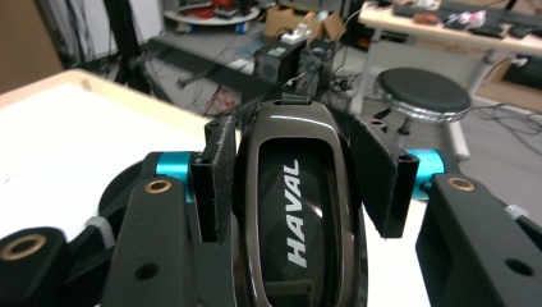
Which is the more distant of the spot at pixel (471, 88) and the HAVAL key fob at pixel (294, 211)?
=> The spot at pixel (471, 88)
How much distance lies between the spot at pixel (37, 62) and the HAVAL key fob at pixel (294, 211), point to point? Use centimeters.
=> Around 142.7 cm
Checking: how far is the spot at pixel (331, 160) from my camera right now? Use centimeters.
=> Around 10.1 cm
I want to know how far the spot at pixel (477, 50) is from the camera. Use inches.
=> Around 61.5 in
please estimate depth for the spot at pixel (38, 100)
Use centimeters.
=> Around 53.2 cm
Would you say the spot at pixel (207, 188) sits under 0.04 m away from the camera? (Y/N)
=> N
